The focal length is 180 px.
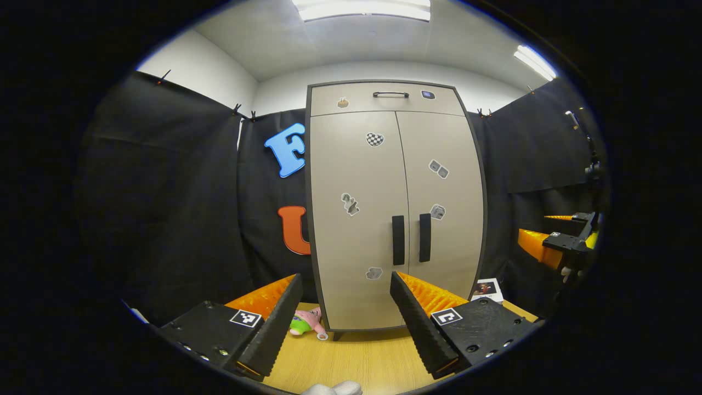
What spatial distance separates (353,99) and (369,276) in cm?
73.1

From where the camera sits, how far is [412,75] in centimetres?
140.3

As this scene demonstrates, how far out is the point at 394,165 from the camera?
546 mm

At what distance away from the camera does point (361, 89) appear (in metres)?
0.555

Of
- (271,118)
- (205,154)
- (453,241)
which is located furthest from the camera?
(271,118)

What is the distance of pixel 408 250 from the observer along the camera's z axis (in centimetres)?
52.6

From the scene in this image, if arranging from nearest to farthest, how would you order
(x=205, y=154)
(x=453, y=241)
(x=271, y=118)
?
(x=453, y=241) < (x=205, y=154) < (x=271, y=118)

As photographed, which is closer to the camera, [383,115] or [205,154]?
[383,115]

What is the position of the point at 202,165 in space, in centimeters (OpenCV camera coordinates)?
(-103.8, -27.8, 88.1)

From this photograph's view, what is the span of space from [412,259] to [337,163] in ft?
1.427

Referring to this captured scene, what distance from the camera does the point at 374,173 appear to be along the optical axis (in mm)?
551

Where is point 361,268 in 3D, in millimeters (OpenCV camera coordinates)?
(37, 260, 549)

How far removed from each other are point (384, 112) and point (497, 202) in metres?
1.164

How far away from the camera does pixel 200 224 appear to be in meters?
0.838

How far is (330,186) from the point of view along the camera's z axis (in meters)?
0.553

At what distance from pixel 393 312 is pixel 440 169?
63.2 cm

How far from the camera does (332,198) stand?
552 millimetres

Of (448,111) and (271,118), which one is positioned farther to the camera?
(271,118)

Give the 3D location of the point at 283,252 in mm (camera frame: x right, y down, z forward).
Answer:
(-505, 448, 1204)

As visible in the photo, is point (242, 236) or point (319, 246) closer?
point (319, 246)

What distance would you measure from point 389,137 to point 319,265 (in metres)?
0.545

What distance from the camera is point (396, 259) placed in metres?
0.512

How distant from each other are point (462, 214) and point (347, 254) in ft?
1.395
